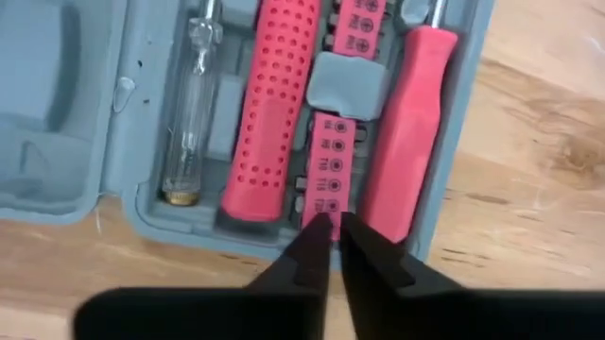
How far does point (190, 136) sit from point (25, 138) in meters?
0.08

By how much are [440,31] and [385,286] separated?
0.303 feet

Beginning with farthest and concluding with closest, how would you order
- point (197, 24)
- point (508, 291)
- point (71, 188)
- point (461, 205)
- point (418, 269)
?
point (461, 205), point (71, 188), point (197, 24), point (418, 269), point (508, 291)

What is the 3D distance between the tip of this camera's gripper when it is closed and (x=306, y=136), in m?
0.03

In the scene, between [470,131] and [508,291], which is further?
[470,131]

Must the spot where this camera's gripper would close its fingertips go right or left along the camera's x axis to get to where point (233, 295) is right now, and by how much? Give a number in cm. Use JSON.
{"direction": "left", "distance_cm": 1.8}

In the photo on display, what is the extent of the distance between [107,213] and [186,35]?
85 millimetres

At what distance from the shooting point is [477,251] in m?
0.16

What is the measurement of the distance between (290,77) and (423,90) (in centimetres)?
4.8

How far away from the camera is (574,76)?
150 mm

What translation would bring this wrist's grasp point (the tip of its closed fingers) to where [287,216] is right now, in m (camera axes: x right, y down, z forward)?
(-0.017, -0.001, 0.011)

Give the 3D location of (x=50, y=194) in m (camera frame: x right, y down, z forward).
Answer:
(-0.107, 0.009, 0.128)

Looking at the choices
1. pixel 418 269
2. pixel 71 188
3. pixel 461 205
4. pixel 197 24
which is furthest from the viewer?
pixel 461 205

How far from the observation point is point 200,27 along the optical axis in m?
0.10

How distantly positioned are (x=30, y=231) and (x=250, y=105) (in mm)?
115

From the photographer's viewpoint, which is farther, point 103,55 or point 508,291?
point 103,55

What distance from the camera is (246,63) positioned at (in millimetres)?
117

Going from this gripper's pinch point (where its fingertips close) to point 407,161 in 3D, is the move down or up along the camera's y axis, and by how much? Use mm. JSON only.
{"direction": "up", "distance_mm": 23}

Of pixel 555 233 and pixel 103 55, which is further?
pixel 555 233

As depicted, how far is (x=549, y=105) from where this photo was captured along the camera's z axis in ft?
0.49

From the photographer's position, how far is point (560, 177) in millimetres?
156

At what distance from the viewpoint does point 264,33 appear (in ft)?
0.34

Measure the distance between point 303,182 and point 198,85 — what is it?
0.166 feet

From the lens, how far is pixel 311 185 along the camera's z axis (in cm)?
11.0

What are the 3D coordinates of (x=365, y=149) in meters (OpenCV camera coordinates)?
(0.024, -0.009, 0.121)

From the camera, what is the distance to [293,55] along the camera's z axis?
10.3 centimetres

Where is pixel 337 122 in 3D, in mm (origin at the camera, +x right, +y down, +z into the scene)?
(12, -18, 110)
